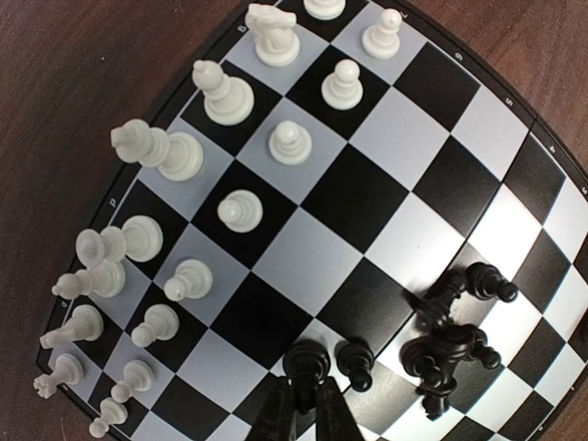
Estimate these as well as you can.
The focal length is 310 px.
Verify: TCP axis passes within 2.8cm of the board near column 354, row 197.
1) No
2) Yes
1
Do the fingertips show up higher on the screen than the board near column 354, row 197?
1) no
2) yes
1
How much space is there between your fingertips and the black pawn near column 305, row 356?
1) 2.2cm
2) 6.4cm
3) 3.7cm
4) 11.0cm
1
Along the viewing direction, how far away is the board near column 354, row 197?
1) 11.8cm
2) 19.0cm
1
